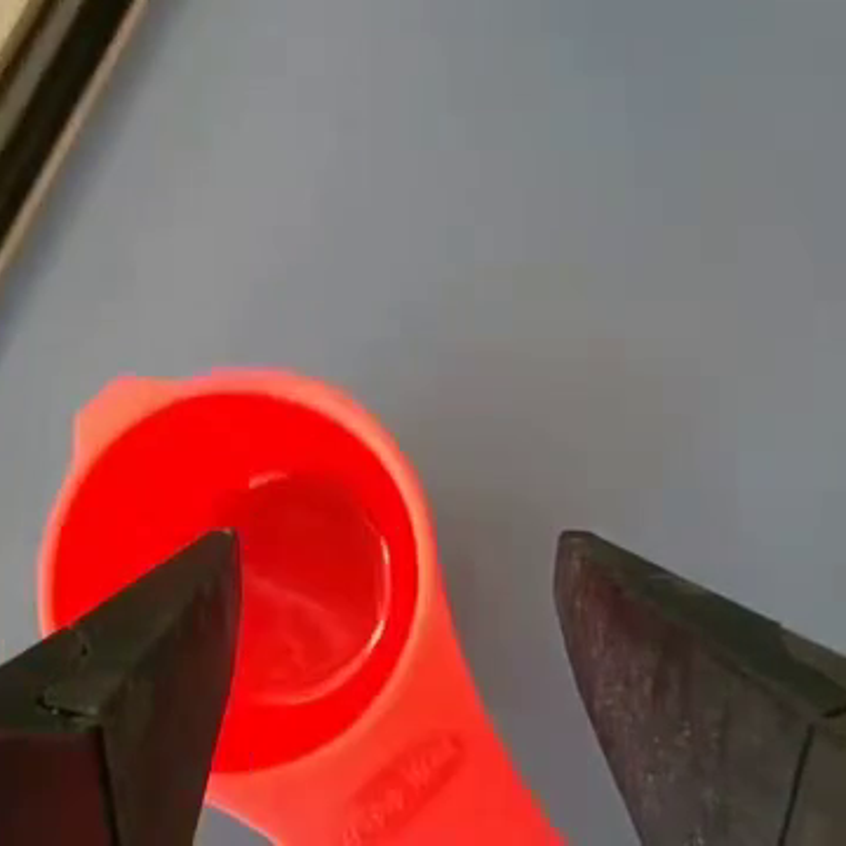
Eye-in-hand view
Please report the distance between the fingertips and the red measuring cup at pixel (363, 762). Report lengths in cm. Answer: 3.9 centimeters.
